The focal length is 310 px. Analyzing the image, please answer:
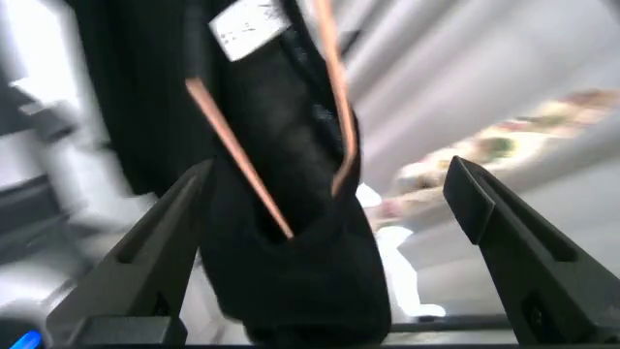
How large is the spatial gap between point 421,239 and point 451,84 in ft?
1.933

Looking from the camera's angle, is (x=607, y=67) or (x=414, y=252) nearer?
(x=607, y=67)

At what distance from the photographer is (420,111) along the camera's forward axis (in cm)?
113.6

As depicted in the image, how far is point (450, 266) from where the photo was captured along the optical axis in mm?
1142

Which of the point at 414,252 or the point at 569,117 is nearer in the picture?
the point at 569,117

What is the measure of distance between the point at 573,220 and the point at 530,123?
0.513 metres

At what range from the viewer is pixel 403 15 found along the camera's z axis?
1081mm

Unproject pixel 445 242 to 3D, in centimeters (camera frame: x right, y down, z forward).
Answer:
(51.5, 25.6, 114.8)

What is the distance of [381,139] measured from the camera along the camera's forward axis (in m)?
1.307

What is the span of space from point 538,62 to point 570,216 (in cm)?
41.9

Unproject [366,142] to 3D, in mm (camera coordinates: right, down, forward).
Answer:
(267, -136, 1370)

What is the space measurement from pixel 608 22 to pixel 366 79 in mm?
747

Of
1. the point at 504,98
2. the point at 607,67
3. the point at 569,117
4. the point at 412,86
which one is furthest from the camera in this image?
the point at 412,86

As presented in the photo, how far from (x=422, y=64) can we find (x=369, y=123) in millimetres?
333

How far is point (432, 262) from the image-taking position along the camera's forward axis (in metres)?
1.205

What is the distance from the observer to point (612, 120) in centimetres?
71.5

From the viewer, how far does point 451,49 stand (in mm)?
993

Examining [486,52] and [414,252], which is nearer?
[486,52]

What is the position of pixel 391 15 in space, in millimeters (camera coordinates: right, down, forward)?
(309, -561, 1113)

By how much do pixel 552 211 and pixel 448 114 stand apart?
1.369 feet

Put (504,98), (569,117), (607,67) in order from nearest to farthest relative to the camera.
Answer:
(569,117) → (607,67) → (504,98)

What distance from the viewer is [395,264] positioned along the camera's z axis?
1355 mm

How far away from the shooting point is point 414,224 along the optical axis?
124.8cm
